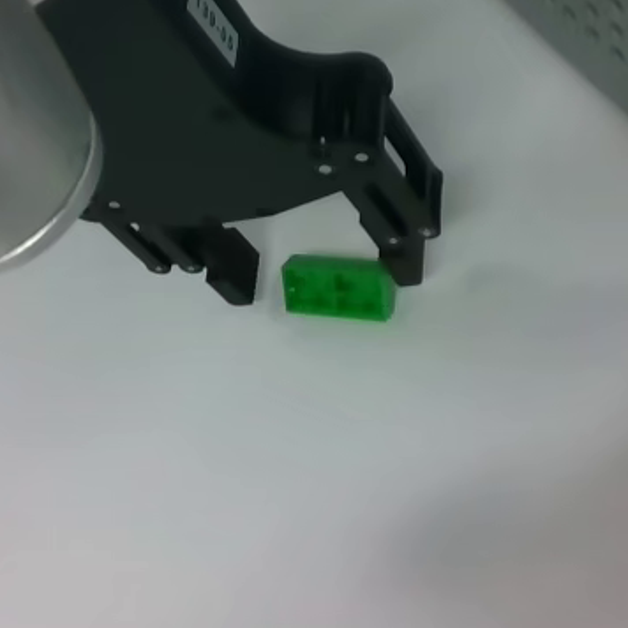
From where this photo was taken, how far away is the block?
approximately 31.5 centimetres
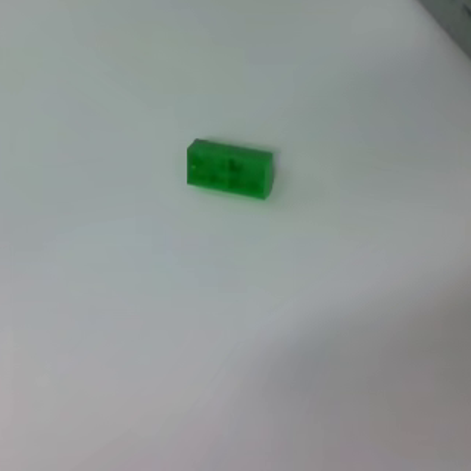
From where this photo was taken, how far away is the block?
approximately 33.4 centimetres
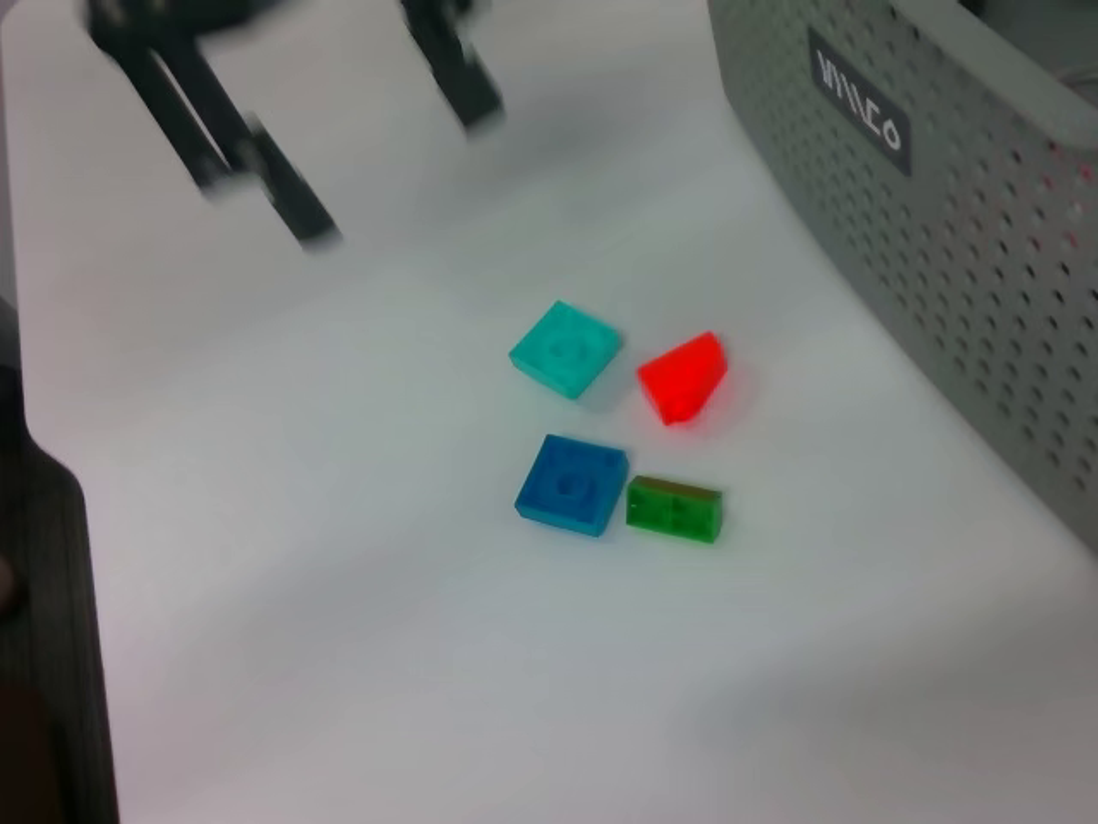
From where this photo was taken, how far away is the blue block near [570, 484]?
approximately 36.9 centimetres
